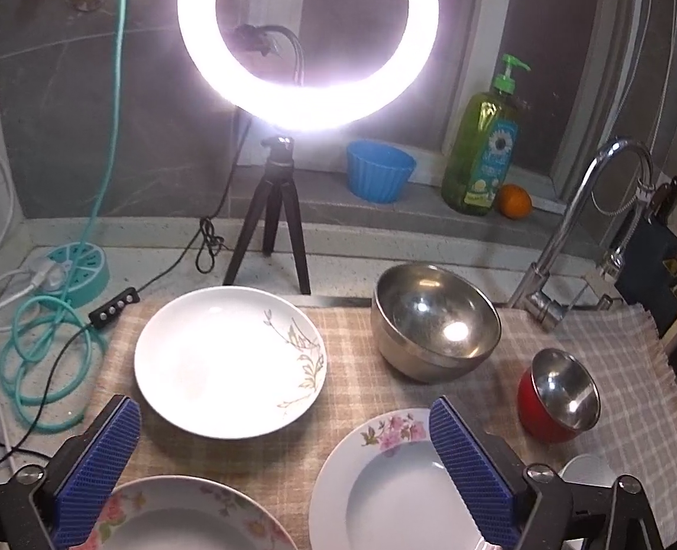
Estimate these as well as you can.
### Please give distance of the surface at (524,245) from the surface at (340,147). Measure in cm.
About 39.2 centimeters apart.

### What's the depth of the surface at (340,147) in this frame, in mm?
Depth: 600 millimeters.

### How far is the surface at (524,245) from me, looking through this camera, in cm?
I'd estimate 64.2 centimeters.

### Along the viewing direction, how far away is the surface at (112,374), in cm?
Its depth is about 28.8 centimeters.

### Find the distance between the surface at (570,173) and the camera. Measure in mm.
Maybe 749 millimeters.

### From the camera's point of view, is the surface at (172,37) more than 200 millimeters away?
yes

